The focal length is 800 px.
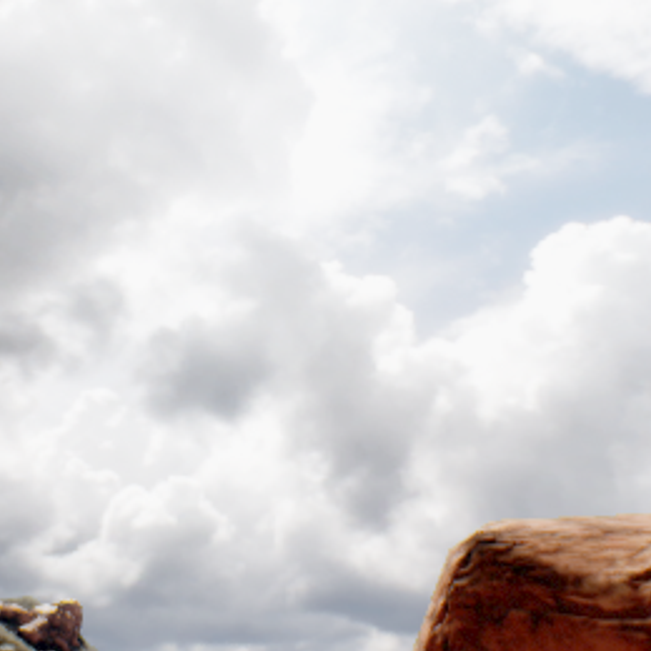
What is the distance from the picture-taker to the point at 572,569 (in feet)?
68.0

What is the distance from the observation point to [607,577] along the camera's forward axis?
803 inches

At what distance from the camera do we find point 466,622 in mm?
21038

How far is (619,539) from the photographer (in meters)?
22.0

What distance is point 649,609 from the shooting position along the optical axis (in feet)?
64.1
